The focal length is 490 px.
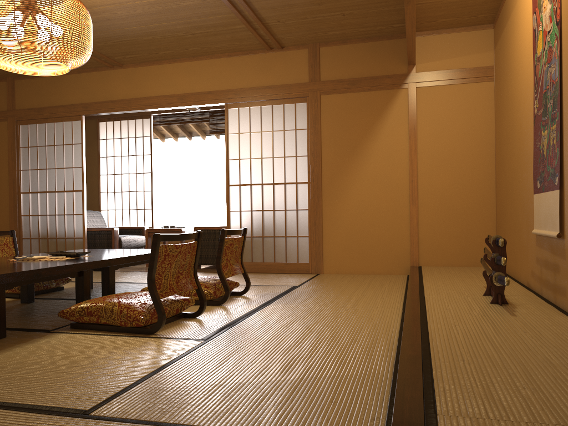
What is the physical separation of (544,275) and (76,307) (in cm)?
282

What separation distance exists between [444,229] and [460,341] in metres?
3.14

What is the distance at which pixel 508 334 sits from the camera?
84.3 inches

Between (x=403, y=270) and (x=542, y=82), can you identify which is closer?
(x=542, y=82)

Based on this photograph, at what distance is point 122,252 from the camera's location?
3.99m

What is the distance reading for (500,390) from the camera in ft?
4.78

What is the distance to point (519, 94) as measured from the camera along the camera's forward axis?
147 inches

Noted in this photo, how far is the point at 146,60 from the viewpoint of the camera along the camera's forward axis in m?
5.81

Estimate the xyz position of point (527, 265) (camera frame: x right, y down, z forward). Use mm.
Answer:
(1752, 307, 3543)

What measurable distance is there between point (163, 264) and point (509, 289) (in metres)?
2.37

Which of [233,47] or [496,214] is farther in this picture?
[233,47]

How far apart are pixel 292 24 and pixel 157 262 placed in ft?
10.3

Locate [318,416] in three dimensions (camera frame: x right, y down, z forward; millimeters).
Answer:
(107, 598, 1519)

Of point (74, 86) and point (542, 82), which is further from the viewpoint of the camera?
point (74, 86)

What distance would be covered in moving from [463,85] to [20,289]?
4479 millimetres

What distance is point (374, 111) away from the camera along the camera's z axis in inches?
204

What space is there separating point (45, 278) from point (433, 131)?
383cm

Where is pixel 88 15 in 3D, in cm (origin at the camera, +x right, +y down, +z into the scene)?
(-134, -142, 337)

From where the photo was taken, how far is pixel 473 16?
15.3 feet

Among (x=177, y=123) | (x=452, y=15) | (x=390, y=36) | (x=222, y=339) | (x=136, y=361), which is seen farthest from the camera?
(x=177, y=123)

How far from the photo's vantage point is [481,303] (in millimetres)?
2888

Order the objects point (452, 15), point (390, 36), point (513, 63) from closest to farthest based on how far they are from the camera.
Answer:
point (513, 63) → point (452, 15) → point (390, 36)

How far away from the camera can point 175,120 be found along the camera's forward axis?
25.2ft
